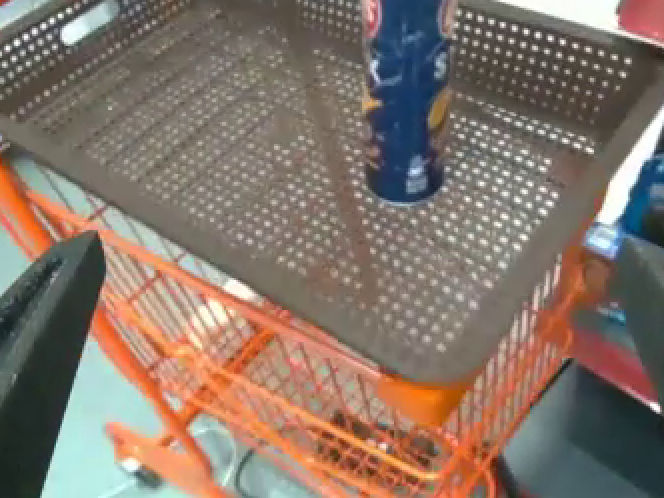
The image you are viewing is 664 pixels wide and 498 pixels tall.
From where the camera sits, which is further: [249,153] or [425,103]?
[249,153]

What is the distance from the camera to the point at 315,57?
2.173ft

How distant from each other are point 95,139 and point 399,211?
0.962ft

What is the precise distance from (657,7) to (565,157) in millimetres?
124

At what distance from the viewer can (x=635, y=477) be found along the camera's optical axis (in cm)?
109.2

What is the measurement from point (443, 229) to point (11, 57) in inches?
16.66

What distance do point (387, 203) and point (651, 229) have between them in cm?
43.3

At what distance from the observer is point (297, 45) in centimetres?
67.7

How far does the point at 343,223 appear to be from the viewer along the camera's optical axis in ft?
1.748

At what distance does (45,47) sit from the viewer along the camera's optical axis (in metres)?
0.628

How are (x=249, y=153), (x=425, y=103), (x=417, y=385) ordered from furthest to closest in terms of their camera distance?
(x=249, y=153), (x=425, y=103), (x=417, y=385)

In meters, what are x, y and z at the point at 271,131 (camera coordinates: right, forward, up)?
(-0.056, 0.606, 0.107)

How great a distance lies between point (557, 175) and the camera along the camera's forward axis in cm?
54.6

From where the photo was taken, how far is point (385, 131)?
48.3 centimetres

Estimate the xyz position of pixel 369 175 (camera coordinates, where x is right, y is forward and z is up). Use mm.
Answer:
(29, 533, 58)

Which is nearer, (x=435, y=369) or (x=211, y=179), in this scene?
(x=435, y=369)

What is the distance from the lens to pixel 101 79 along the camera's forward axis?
0.675 metres

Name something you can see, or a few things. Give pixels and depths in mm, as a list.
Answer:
- basket (167, 107): 640 mm
